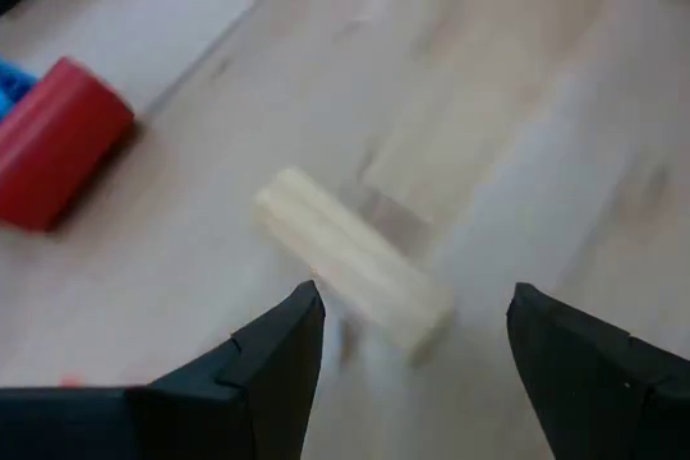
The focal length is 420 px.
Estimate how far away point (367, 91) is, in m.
0.16
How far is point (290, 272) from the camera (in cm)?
14.1
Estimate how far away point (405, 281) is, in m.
0.14
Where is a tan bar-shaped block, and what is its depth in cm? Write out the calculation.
Location: (352, 262)
Opposite edges: (267, 184), (437, 335)
Span in the image = √((437 - 267)² + (335 - 184)²) = 227 px
True span ≈ 8.0 cm
Distance = focal length × true span / span in the image = 420 × 8.0 / 227 = 14.8 cm
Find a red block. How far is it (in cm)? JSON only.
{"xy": [44, 143], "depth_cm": 13.6}
